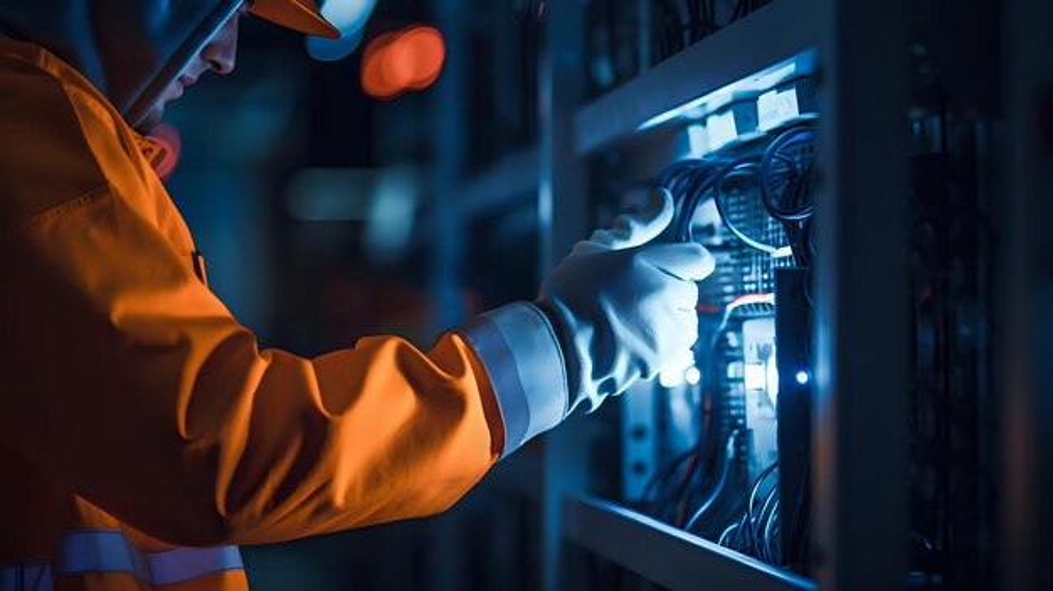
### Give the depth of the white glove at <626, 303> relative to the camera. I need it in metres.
roughly 1.126 m

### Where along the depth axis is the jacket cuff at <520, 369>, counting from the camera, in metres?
roughly 1.069 m

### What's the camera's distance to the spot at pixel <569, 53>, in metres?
roughly 1.468 m

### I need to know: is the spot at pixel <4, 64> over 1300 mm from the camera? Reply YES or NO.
NO

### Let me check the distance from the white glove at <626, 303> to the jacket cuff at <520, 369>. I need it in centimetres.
roughly 10.8 cm

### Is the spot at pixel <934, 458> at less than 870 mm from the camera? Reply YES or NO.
NO

